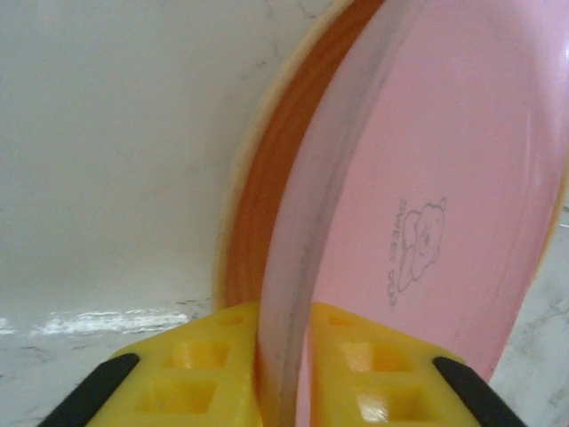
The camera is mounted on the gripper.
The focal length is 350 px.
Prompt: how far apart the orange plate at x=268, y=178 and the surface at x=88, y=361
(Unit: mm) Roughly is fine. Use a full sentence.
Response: The Euclidean distance from the orange plate at x=268, y=178 to the surface at x=88, y=361 measures 77 mm.

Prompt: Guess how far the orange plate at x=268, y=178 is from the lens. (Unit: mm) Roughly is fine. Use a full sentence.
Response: From the viewpoint of this photo, the orange plate at x=268, y=178 is 114 mm away.

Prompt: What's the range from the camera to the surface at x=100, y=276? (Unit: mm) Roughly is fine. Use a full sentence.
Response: Looking through the camera, the surface at x=100, y=276 is about 96 mm away.

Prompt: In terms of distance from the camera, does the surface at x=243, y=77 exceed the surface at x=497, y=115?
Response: no

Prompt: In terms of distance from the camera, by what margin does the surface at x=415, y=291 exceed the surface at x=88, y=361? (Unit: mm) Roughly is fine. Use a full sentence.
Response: Measured from the camera, the surface at x=415, y=291 sits behind the surface at x=88, y=361 by 62 mm.

